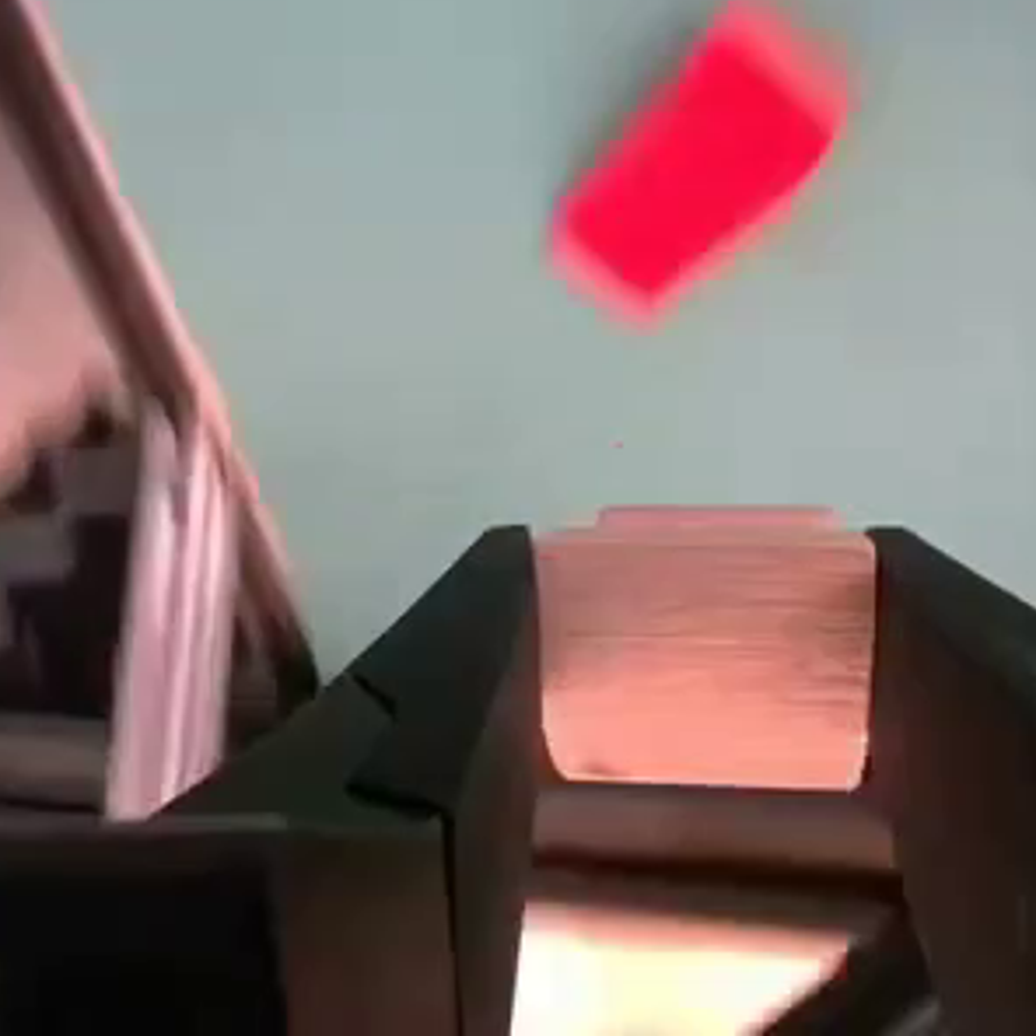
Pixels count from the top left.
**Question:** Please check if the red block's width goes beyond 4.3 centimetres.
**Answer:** No

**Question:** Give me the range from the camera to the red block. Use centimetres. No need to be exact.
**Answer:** 22

